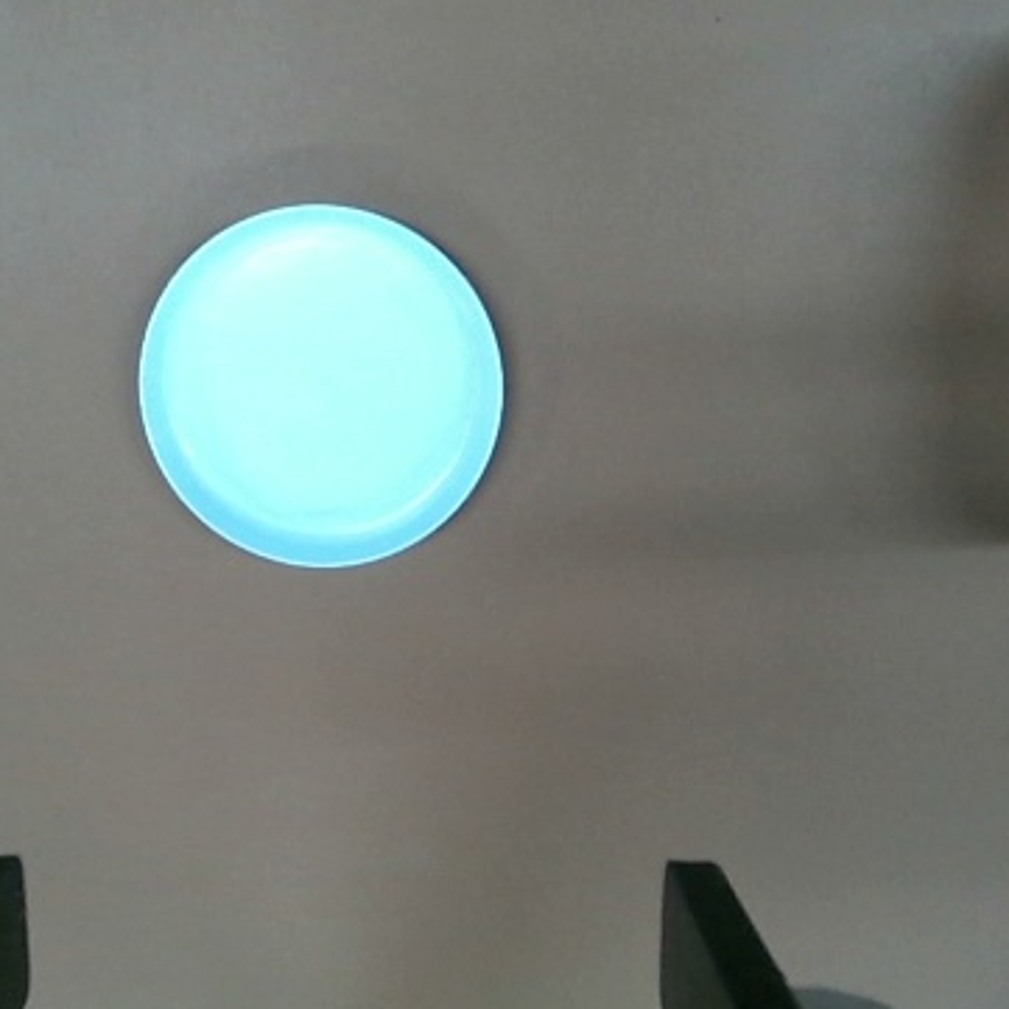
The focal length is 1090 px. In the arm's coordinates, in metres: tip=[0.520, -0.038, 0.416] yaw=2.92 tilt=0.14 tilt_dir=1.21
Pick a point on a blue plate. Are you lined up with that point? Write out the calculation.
Blue plate: at (320, 347)
Where the gripper would land: (407, 452)
Gap right in the picture: about -0.044 m
Gap up in the picture: about 0.056 m
Picture right, in the arm's axes = (cos(yaw), sin(yaw)) = (cos(2.92), sin(2.92)) = (-0.976, 0.220)
Picture up, in the arm's axes = (-sin(yaw), cos(yaw)) = (-0.220, -0.976)
Move = gap right * picture right + gap up * picture up = -0.044 * (-0.976, 0.220) + 0.056 * (-0.220, -0.976) = (0.031, -0.064) m
New position = tip + move = (0.520, -0.038) + (0.031, -0.064) = (0.551, -0.102) m
Distance to move = sqrt(0.031^2 + (-0.064)^2) = 0.071 m
Lined up (within 0.02 m)? 0.071 >= 0.02, so no
